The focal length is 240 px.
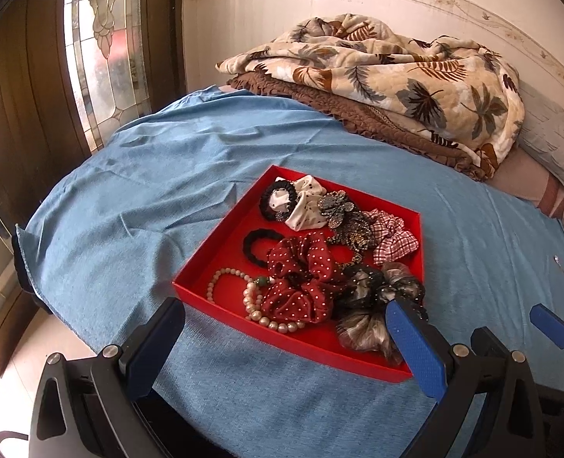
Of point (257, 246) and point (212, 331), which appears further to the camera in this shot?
point (257, 246)

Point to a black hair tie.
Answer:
[267, 203]

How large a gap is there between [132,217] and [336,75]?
22.13 inches

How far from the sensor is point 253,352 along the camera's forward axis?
0.198m

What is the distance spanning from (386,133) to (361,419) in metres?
0.605

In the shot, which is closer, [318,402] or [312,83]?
[318,402]

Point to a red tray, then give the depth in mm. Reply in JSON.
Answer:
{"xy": [218, 241], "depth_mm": 269}

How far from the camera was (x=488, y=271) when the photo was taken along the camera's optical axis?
0.280 metres

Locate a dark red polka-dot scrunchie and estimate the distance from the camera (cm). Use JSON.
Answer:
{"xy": [304, 276], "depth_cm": 21.9}

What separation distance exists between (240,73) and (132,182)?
61.0cm

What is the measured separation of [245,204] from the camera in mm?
308

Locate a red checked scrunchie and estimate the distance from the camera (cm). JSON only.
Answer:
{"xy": [393, 234], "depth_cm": 28.3}

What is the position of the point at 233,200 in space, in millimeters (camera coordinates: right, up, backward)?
(-70, 41, -341)

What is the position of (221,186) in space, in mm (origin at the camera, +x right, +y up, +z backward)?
(-95, 66, -361)

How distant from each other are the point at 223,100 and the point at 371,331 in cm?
65.4

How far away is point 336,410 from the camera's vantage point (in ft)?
0.536

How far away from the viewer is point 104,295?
8.65 inches

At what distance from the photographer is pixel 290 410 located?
0.164 metres

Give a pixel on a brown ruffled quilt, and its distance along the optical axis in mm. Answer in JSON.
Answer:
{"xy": [358, 117], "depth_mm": 567}

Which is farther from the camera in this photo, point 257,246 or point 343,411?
point 257,246

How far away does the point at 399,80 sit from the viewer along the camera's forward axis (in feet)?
1.476

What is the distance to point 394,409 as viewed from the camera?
158mm

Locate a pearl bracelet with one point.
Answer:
(257, 311)
